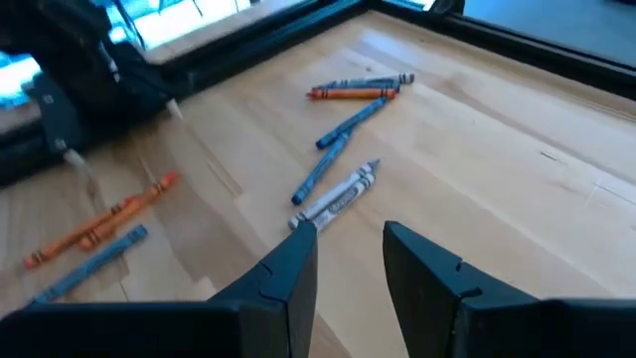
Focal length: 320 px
- For someone standing behind the camera and facing the same way, is the orange crayon near (x=100, y=234) to their left or right of the blue crayon near (x=305, y=188)?
= left
- If the robot pushed the blue crayon near (x=305, y=188) sideways toward the grey crayon near (x=135, y=235), would it push to the right or left, as seen by the camera?
= left
- If this photo were printed on thin paper and viewed from the back against a light, which side would the orange crayon near (x=100, y=234) be on, right or left?
= right
- With respect to the grey crayon near (x=135, y=235), does a leftward slide of the gripper in the camera image move it toward it or away from it?
= toward it
